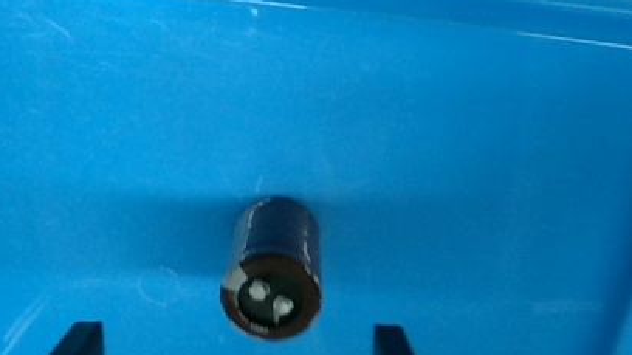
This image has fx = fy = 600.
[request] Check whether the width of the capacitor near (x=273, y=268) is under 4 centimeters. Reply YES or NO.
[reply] YES
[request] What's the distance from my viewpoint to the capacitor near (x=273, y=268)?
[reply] 17 centimeters
